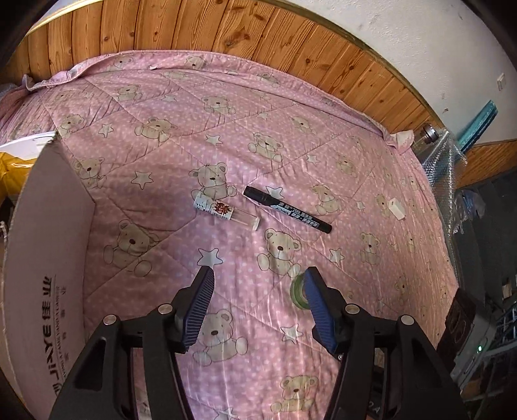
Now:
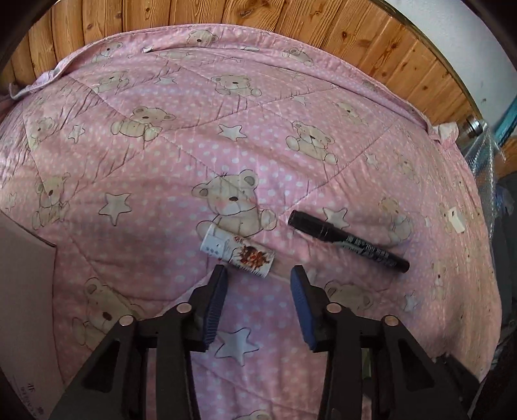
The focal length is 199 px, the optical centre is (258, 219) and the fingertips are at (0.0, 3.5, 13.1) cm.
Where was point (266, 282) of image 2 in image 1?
[229, 222]
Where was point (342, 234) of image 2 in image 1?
[275, 201]
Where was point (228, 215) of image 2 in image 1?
[209, 187]
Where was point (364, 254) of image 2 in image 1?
[293, 215]
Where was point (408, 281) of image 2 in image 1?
[334, 241]
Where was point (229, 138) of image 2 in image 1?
[211, 143]
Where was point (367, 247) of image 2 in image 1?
[294, 210]
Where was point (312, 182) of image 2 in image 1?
[260, 171]
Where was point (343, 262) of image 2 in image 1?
[278, 218]
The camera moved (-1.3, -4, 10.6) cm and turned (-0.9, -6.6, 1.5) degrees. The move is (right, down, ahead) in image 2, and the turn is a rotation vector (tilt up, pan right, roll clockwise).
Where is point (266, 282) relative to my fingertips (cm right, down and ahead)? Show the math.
Match in image 1: (229, 222)
Lens distortion: small
Without the rotation = (229, 222) rotated by (0.9, 6.6, -1.5) degrees = (252, 219)
Shift in y = 219 - 282 = -63 px
Pixels from centre = 219 - 219 = 0 px
Depth = (focal length * move down - pixels from centre * move ahead) / shift = (199 * (-4) - 0 * 10.6) / (-63) = (-796 - 0) / (-63) = -796 / (-63) = 12.6 cm
Right of the camera = (x - centre x) * depth / focal length = (266 - 258) * 12.6 / 199 = 0.5 cm
Down from the camera = (y - centre y) * depth / focal length = (282 - 219) * 12.6 / 199 = 4.0 cm
From the fingertips = (right, down, depth) - fingertips = (0.5, 4.0, 12.6) - (0.0, 3.5, 13.1) = (0.5, 0.5, -0.5) cm
If I closed now, would that point be between the fingertips? yes
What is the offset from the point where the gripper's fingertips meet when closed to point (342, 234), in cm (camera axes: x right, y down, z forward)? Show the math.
Match in image 1: (275, 201)
Lens distortion: too large to triangulate
Estimated depth ≈ 14.2 cm
Right of the camera ≈ 6.4 cm
Down from the camera ≈ 1.2 cm
From the fingertips = (right, down, depth) - fingertips = (6.4, 1.2, 14.2) - (0.0, 3.5, 13.1) = (6.4, -2.3, 1.1) cm
If I closed now, would that point be between the fingertips? no
